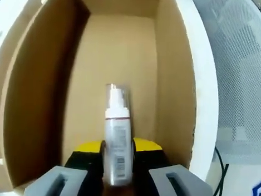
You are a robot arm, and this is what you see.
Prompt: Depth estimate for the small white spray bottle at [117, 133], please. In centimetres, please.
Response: Approx. 10.6 cm.

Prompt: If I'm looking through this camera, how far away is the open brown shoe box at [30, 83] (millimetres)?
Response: Approx. 91 mm.

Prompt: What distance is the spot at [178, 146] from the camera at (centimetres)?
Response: Approx. 8.5 cm.

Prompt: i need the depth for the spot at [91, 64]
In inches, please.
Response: Approx. 6.3 in.

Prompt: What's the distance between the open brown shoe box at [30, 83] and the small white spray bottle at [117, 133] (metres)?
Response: Approx. 0.106 m.

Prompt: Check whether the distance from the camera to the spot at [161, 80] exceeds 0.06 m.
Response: Yes.

